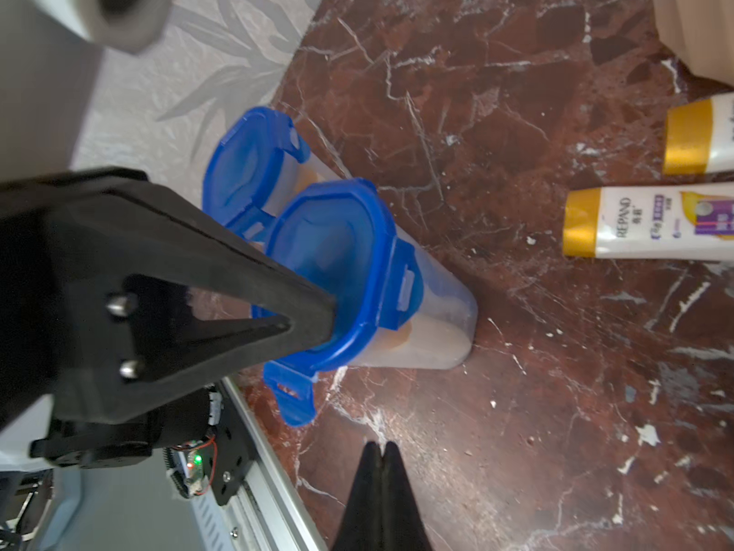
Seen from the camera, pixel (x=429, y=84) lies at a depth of 32.8cm.
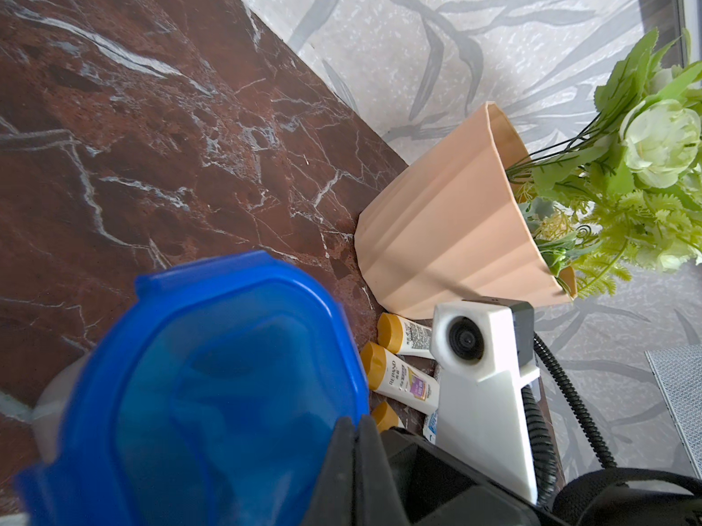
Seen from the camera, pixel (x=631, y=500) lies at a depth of 16.1cm.
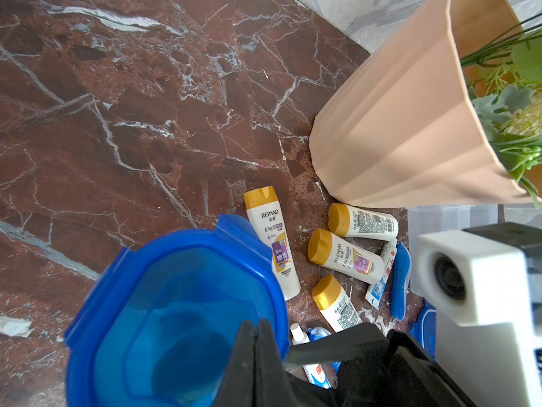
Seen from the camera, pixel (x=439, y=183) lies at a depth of 21.0cm.
